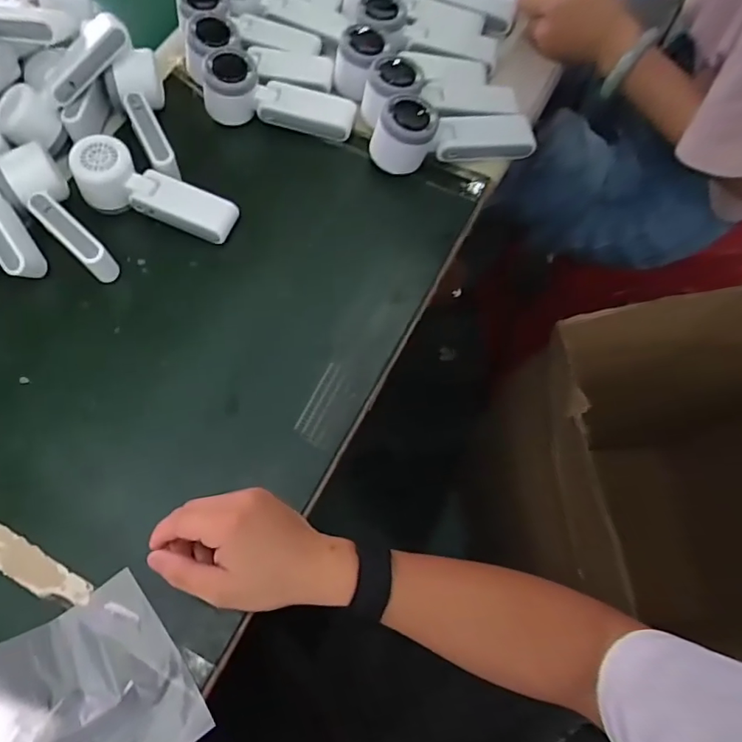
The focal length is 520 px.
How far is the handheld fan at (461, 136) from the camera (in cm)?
53.1
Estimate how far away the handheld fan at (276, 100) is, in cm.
56.8
